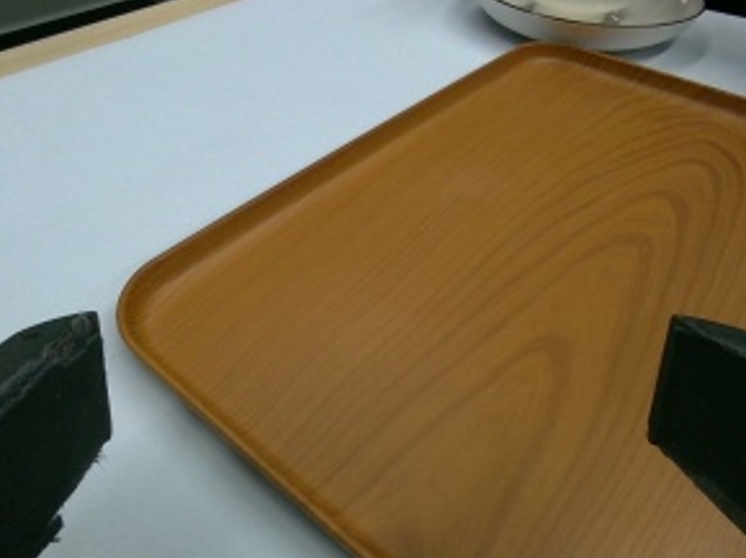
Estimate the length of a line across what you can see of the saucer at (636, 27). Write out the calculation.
Physical size ≈ 13.9 cm
Edge pixels: (495, 19), (693, 19)
Apparent size = 693 - 495 = 198 px
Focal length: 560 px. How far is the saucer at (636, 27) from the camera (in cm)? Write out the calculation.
Distance from the camera = focal length · physical size / apparent size = 560 · 13.9 / 198 = 39.3 cm
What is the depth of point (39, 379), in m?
0.07
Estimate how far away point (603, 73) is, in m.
0.39
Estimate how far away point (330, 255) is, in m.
0.25
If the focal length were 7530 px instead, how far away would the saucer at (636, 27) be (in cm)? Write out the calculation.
Distance from the camera = focal length · physical size / apparent size = 7530 · 13.9 / 198 = 528.6 cm
